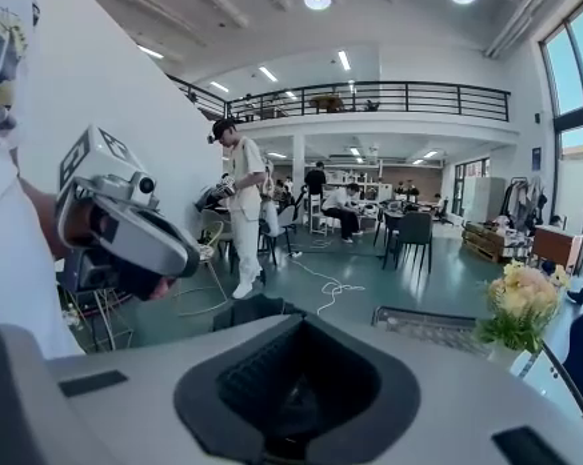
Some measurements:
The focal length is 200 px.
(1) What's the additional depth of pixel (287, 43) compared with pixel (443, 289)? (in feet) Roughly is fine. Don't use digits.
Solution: Six feet
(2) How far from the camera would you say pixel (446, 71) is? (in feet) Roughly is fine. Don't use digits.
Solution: Ten feet
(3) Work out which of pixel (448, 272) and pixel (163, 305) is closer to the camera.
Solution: Pixel (163, 305)
